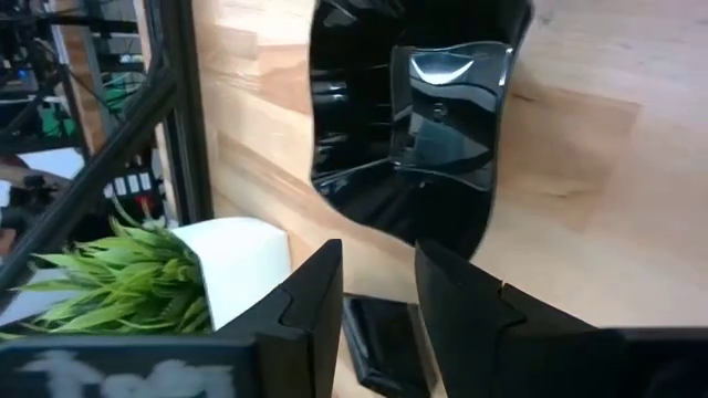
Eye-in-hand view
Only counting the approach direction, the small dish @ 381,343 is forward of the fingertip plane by 6.2 centimeters.
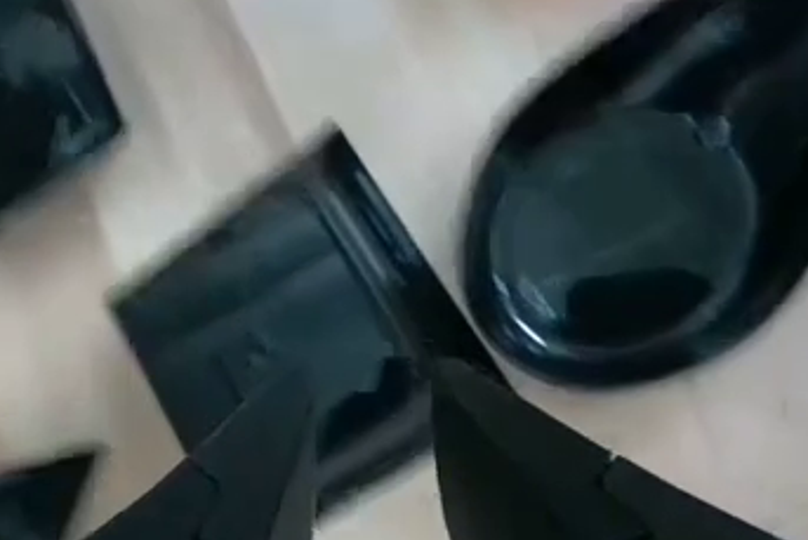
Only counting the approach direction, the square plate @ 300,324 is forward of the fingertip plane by 3.7 centimeters.
